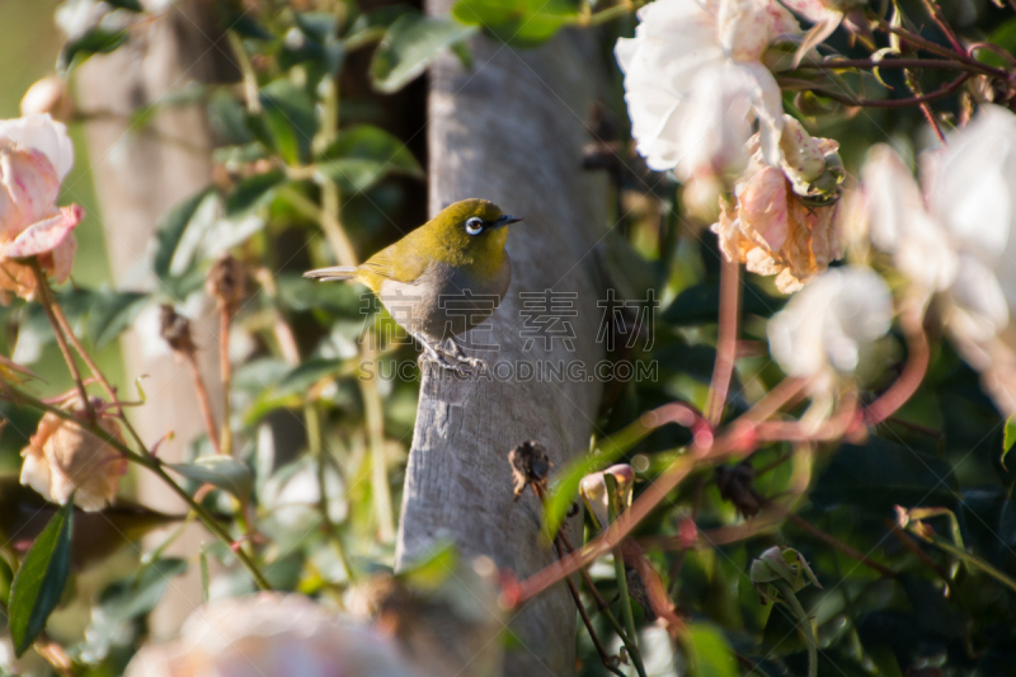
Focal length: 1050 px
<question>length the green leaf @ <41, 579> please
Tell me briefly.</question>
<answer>Best guess, 6.3 cm.</answer>
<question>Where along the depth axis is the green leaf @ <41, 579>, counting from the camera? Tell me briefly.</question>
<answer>41.1 cm, roughly.</answer>
